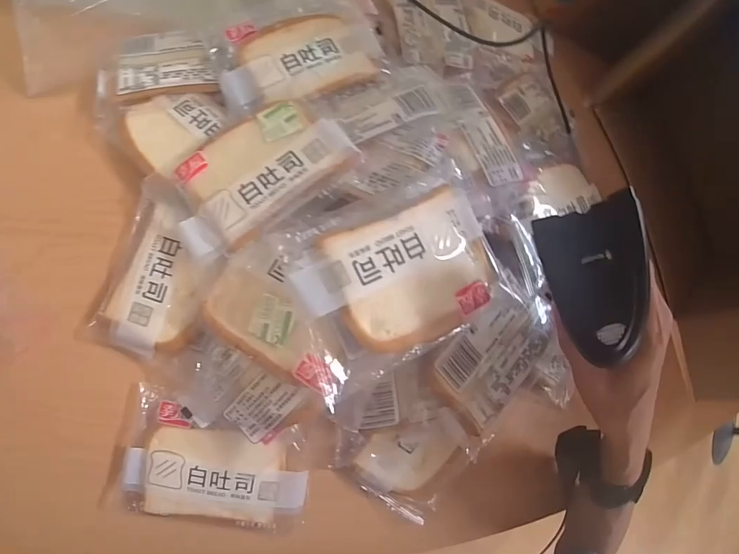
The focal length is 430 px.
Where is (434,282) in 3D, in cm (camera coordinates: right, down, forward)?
(4.2, 0.3, 27.3)

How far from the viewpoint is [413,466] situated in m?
0.332

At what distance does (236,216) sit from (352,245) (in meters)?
0.085

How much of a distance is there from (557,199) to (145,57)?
1.262 ft

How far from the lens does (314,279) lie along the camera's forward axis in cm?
25.6

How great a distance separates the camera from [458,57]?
0.376 metres

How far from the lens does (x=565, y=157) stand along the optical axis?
0.378 metres

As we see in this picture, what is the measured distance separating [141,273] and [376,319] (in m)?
0.172

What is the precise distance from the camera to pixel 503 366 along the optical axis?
326 millimetres

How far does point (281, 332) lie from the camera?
272 millimetres

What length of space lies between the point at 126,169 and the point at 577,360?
36.4cm

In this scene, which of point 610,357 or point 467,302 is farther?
point 467,302

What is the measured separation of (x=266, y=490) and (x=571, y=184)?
0.366 metres

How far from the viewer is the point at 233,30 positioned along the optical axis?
1.003 ft

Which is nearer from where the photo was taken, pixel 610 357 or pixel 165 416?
pixel 610 357

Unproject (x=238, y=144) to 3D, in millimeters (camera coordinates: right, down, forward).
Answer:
(-92, -98, 297)

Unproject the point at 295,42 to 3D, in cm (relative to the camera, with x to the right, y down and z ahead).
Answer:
(-4.9, -19.3, 31.8)

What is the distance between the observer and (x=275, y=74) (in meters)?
0.314

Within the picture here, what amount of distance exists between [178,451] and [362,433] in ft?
0.456

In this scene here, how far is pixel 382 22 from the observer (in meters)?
0.385
